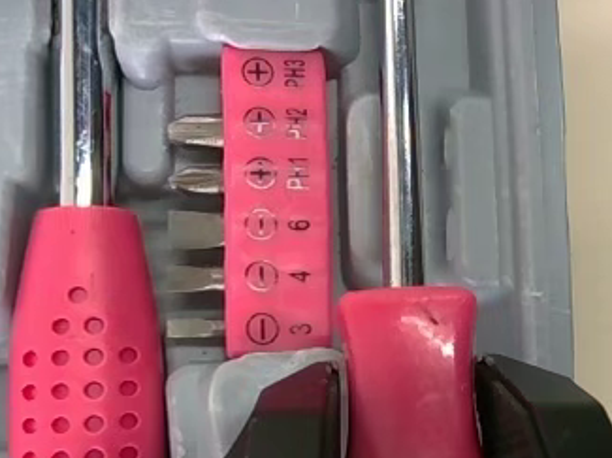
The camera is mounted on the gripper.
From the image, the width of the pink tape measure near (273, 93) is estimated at 0.016 m.
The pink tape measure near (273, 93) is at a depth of 0.114 m.
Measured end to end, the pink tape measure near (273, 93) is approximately 0.046 m.
